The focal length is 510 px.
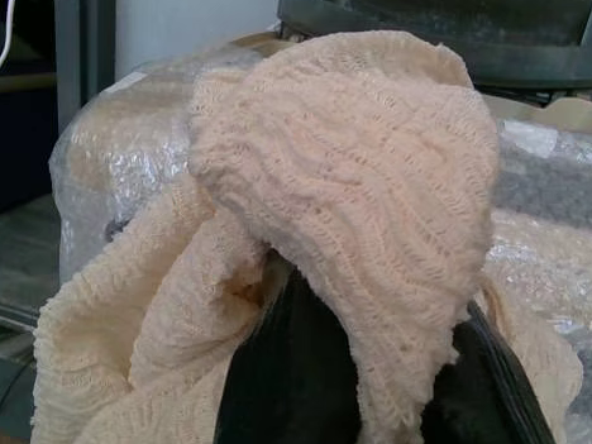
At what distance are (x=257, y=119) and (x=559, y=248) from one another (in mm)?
261

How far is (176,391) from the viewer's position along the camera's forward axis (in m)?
0.092

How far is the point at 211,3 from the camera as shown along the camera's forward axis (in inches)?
31.67

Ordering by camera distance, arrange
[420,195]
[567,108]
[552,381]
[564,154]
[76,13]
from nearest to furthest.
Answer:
[420,195] → [552,381] → [564,154] → [567,108] → [76,13]

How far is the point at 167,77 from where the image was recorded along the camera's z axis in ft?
1.297

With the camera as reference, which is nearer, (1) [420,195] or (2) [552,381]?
(1) [420,195]

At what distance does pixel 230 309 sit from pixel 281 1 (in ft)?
2.010

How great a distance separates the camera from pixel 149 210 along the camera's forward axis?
10.4 centimetres

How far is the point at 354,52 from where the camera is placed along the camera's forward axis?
82 mm

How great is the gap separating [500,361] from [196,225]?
0.060 m

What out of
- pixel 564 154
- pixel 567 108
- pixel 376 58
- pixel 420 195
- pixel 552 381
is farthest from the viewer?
pixel 567 108

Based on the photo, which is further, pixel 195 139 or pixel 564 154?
pixel 564 154

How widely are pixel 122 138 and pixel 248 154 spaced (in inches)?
12.30

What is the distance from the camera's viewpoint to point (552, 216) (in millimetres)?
294

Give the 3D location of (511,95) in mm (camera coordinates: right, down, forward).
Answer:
(254, -149, 588)

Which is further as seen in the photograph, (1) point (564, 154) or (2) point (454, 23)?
(2) point (454, 23)

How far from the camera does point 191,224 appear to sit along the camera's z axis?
0.326ft

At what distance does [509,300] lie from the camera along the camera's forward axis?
0.112 metres

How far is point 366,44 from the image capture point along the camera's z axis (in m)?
0.085

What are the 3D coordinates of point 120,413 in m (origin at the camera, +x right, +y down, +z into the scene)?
(-0.032, 0.035, 0.095)

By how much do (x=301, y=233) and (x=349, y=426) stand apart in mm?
23

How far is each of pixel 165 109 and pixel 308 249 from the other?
0.329 meters

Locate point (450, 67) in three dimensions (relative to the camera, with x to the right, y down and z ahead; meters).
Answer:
(0.029, -0.028, 0.093)
